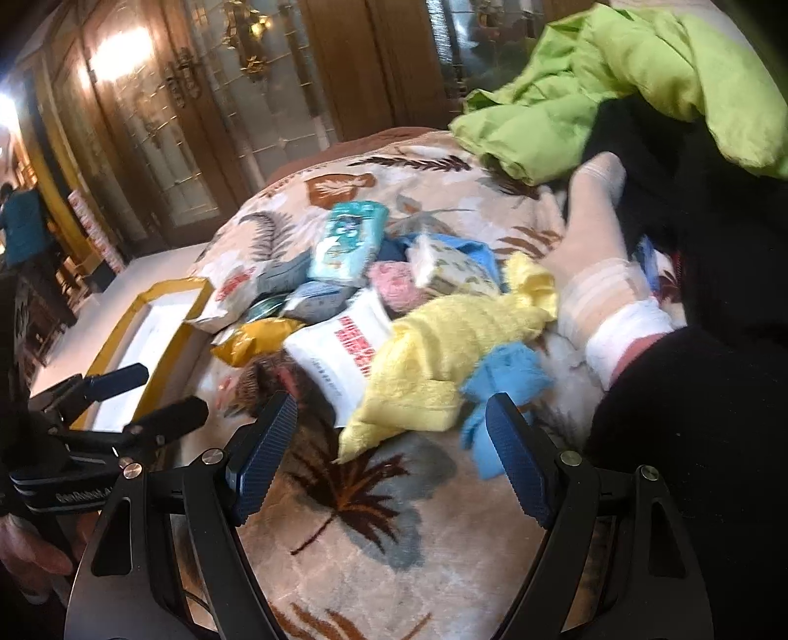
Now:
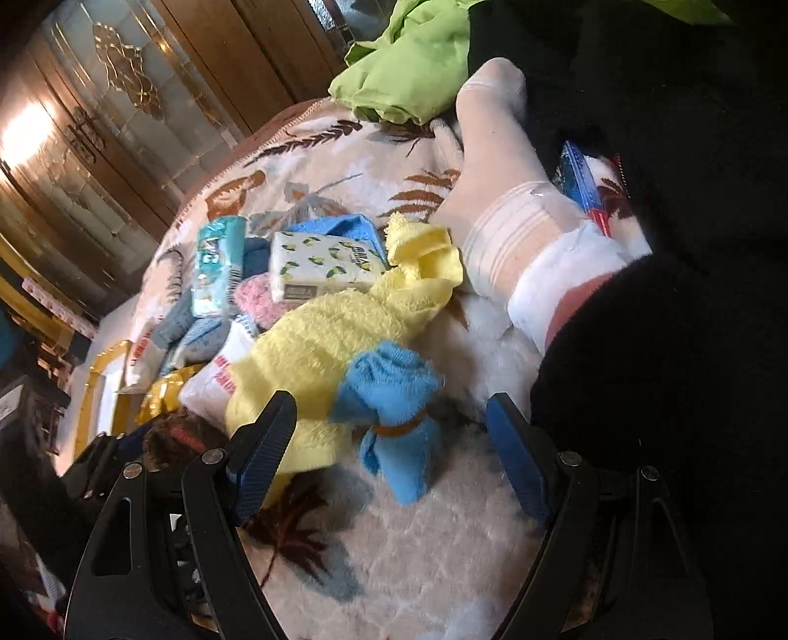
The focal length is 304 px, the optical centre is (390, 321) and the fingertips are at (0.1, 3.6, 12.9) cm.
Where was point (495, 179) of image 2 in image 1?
[594, 248]
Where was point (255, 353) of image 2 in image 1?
[423, 317]
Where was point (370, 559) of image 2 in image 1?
[440, 529]
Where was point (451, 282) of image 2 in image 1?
[549, 316]
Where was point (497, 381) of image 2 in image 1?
[567, 401]
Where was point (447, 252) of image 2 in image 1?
[549, 293]
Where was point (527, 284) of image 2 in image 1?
[606, 330]
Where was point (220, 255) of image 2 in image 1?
[361, 232]
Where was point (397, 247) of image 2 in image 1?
[527, 277]
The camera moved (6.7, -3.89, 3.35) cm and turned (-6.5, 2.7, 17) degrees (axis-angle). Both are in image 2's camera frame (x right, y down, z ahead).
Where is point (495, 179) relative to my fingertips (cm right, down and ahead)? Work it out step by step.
In image 1: (594, 248)
Lens distortion: too large to triangulate
Depth by eye ≈ 17.5 cm
Right of the camera ≈ 6.8 cm
Down from the camera ≈ -9.3 cm
Offset = (right, down, depth) − fingertips = (6.8, -9.3, 17.5) − (0.1, 3.6, 12.9) = (6.7, -12.9, 4.6) cm
Would the fingertips close on that exact spot? no
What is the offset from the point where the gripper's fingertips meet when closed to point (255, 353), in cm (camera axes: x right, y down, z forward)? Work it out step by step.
In image 1: (423, 317)
Lens distortion: too large to triangulate
Depth by eye ≈ 13.0 cm
Right of the camera ≈ -6.2 cm
Down from the camera ≈ 1.5 cm
Offset = (right, down, depth) − fingertips = (-6.2, 1.5, 13.0) − (0.1, 3.6, 12.9) = (-6.3, -2.1, 0.1) cm
Would the fingertips close on that exact spot? no
